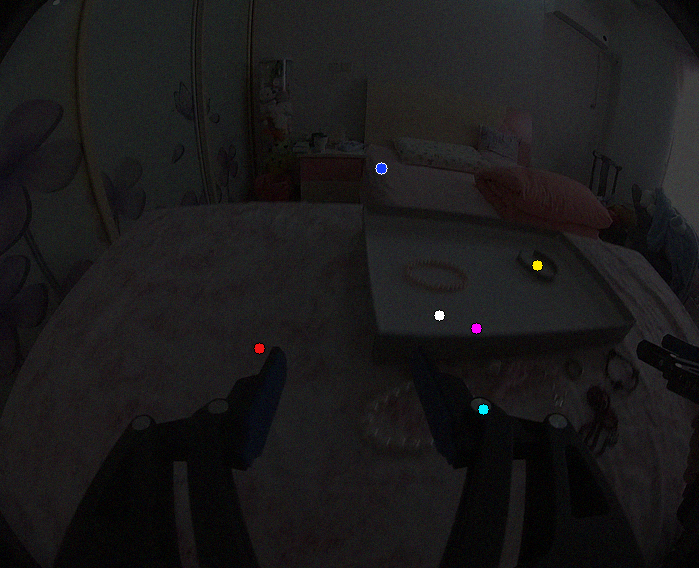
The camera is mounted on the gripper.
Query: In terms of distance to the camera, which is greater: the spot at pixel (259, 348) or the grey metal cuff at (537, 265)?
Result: grey metal cuff at (537, 265)
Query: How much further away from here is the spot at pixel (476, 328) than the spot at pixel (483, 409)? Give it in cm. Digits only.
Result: 15.8
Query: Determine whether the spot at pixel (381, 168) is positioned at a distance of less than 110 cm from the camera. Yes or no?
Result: No.
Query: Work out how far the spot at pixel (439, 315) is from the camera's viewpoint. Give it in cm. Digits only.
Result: 23.9
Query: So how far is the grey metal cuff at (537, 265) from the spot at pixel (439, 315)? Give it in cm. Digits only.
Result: 19.8
